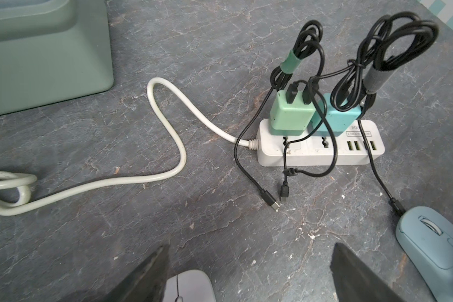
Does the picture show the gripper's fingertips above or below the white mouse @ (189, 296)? The gripper's fingertips appear above the white mouse @ (189, 296) in the picture.
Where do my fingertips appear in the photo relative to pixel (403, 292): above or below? In the photo, the fingertips are above pixel (403, 292).
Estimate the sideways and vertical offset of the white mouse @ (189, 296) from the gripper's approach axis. The alignment correction needed for the white mouse @ (189, 296) in the tool frame is 52 mm left and 87 mm down.
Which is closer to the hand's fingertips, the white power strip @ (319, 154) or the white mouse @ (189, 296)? Between the white power strip @ (319, 154) and the white mouse @ (189, 296), the closer to the fingers is the white mouse.
